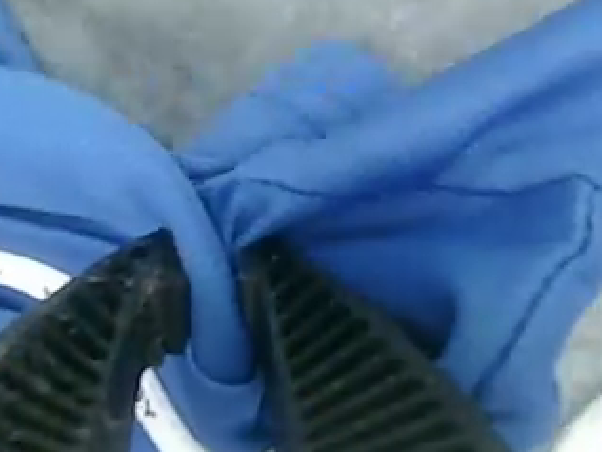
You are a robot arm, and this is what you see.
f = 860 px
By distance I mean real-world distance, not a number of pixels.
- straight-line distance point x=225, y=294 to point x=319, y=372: 4.0 centimeters
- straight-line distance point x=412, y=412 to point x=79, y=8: 8.8 centimeters
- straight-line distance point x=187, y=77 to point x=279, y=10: 2.0 centimeters
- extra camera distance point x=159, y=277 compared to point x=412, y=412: 2.6 centimeters
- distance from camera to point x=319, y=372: 10.6 centimeters
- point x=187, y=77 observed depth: 15.1 centimeters
